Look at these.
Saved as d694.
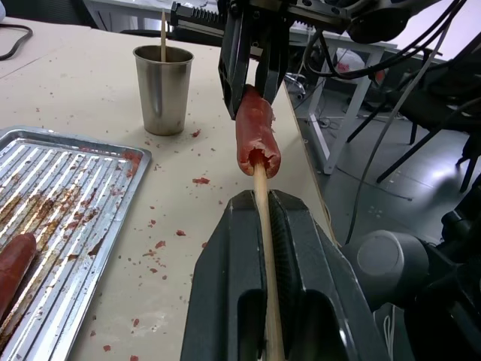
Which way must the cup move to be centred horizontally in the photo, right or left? right
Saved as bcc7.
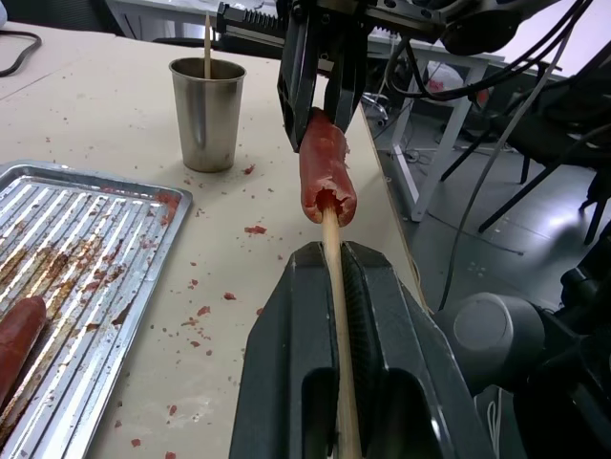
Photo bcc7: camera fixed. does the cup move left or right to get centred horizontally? right
